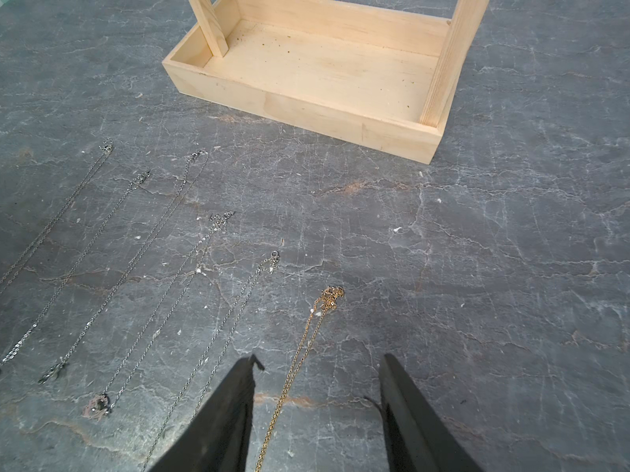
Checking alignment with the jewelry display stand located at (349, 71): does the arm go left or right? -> right
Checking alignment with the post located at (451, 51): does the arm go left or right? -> right
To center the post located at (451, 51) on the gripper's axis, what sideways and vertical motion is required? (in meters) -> right 0.094 meters and up 0.109 meters
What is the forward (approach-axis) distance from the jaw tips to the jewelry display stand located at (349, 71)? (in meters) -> 0.300 meters
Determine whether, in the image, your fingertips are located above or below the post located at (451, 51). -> below
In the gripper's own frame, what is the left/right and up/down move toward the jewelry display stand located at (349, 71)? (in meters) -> right 0.037 meters and up 0.104 meters
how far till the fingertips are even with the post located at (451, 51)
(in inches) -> 6.1 inches
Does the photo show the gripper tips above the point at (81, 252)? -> no
